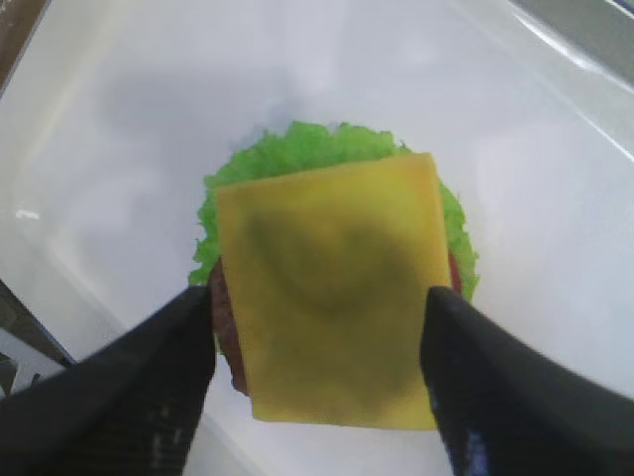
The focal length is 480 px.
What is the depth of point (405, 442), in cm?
21.2
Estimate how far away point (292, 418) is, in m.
0.18
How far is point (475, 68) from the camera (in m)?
0.19
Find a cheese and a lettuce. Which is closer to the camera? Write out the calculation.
Cheese: at (337, 288), depth ~ 16.9 cm
Lettuce: at (326, 139), depth ~ 19.3 cm
Compare the depths: 16.9 < 19.3
Answer: cheese
